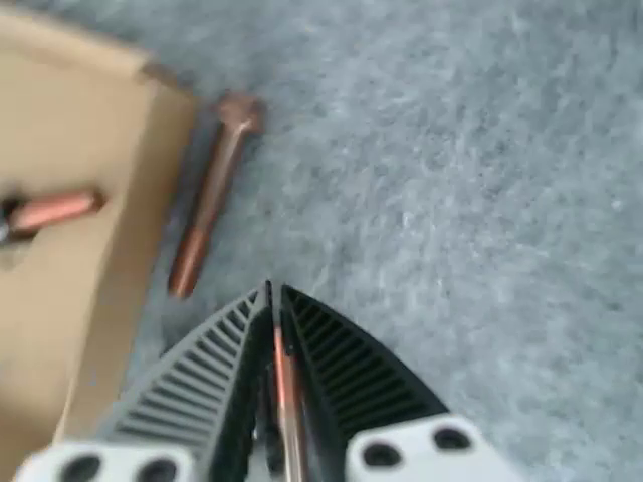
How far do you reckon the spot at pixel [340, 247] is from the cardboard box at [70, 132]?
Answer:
10.3 cm
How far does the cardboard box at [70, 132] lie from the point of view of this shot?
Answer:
16.1 cm
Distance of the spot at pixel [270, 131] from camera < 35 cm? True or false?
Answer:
true
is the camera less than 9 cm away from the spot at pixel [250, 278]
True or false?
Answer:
false
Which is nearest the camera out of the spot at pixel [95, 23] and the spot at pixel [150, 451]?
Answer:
the spot at pixel [150, 451]
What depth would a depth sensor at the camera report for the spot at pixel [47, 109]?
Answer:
16.0 cm
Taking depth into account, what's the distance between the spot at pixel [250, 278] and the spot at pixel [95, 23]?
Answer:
10.1 cm
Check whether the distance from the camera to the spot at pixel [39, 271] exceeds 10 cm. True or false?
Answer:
true
